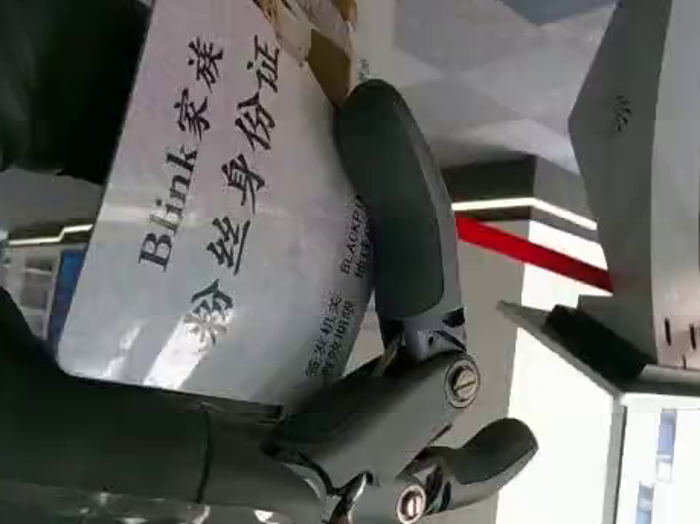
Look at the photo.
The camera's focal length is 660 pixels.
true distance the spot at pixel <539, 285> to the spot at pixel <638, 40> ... 205.1 cm
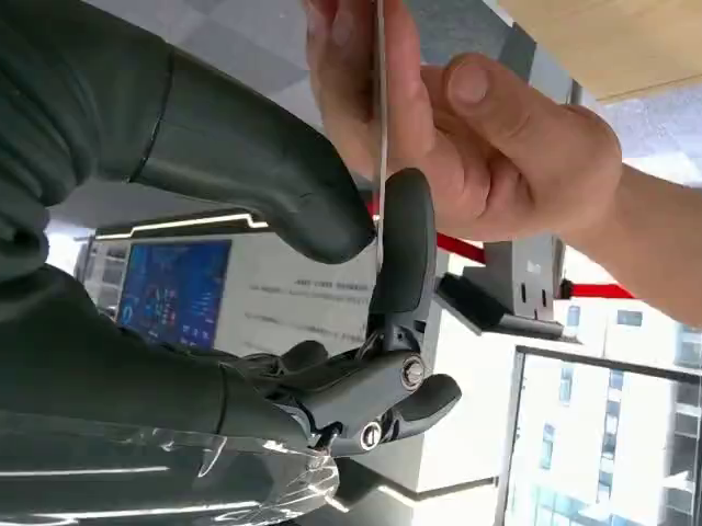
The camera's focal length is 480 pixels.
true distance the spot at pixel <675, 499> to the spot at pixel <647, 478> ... 17.5 cm
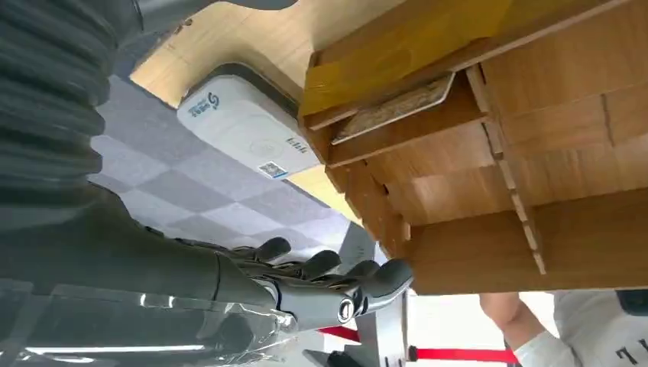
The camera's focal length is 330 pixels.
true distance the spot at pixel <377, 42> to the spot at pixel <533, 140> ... 11.0 cm
